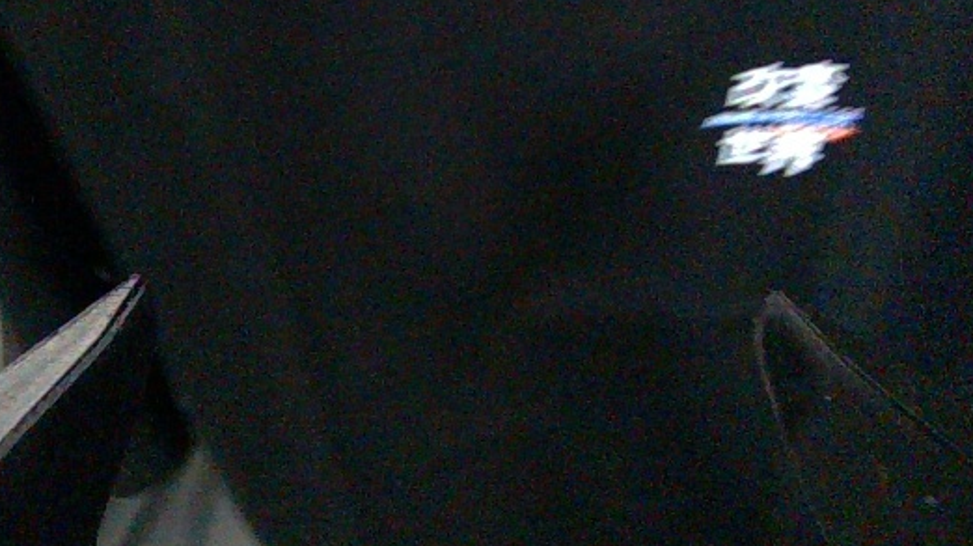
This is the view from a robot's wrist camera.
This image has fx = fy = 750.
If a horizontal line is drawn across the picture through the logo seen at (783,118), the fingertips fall below it.
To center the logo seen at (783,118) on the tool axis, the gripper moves 11.9 centimetres right and 3.7 centimetres down.
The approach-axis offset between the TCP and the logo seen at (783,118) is 13.5 centimetres.
